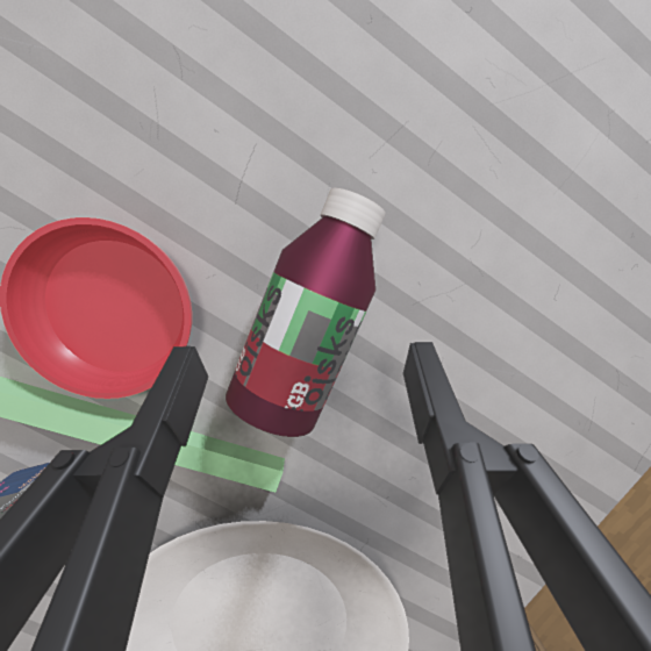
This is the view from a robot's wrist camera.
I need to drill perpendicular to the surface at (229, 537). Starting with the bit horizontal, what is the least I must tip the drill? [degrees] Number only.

67

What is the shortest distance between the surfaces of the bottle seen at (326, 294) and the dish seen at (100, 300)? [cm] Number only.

3

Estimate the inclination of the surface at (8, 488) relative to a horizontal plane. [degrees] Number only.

90

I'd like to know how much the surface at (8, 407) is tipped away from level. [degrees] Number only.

0

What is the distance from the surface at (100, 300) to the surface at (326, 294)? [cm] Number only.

14

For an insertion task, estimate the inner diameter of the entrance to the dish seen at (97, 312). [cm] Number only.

9

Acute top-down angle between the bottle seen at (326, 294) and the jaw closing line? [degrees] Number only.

66

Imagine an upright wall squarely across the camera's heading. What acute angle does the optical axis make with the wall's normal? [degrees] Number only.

79

